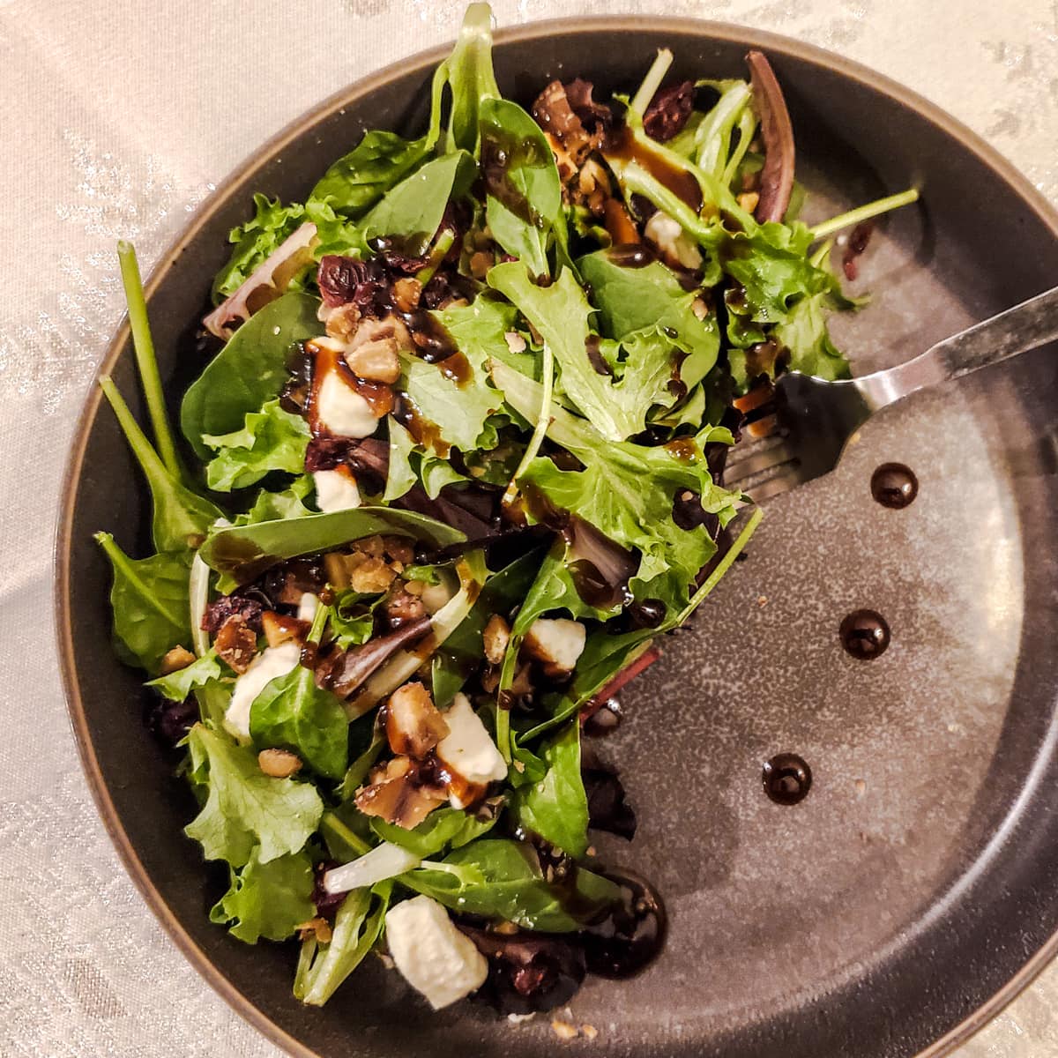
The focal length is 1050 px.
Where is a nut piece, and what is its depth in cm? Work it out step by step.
Pixel: (413, 721)
Edge pixels: (407, 683), (420, 758)
Apparent size = √((420 - 407)² + (758 - 683)²) = 76 px
Real size ≈ 1.7 cm
Depth = focal length × real size / apparent size = 1050 × 1.7 / 76 = 23.5 cm
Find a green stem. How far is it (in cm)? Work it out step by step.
Pixel: (147, 358)
Edge pixels: (122, 239), (176, 478)
Apparent size = √((176 - 122)² + (478 - 239)²) = 245 px
Real size ≈ 5.6 cm
Depth = focal length × real size / apparent size = 1050 × 5.6 / 245 = 24.0 cm
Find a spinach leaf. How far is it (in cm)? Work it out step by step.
Pixel: (313, 536)
Edge pixels: (199, 554), (457, 530)
Apparent size = √((457 - 199)² + (554 - 530)²) = 259 px
Real size ≈ 5.6 cm
Depth = focal length × real size / apparent size = 1050 × 5.6 / 259 = 22.7 cm
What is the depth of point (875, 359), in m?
0.267
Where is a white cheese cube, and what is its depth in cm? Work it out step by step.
Pixel: (434, 952)
Edge pixels: (397, 905), (467, 994)
Apparent size = √((467 - 397)² + (994 - 905)²) = 113 px
Real size ≈ 2.6 cm
Depth = focal length × real size / apparent size = 1050 × 2.6 / 113 = 24.2 cm
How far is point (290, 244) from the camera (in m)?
0.241
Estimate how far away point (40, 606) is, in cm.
28.7
